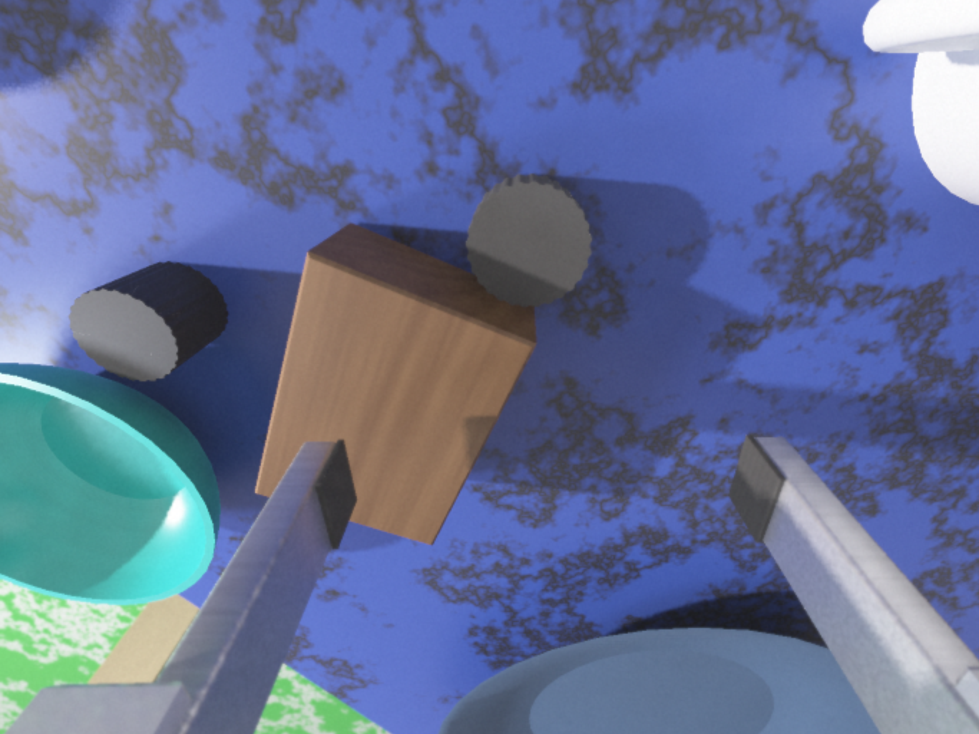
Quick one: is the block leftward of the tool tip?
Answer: Yes.
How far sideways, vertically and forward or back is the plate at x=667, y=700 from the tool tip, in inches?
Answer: 3 right, 8 down, 2 forward
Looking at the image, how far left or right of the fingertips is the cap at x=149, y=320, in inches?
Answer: 4 left
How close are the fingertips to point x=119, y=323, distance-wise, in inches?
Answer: 5
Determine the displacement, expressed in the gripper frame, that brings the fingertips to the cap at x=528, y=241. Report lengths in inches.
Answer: 0 left, 2 up, 1 forward
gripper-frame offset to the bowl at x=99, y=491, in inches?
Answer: 7 left, 2 down, 2 forward
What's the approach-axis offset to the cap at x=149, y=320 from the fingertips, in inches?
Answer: 1
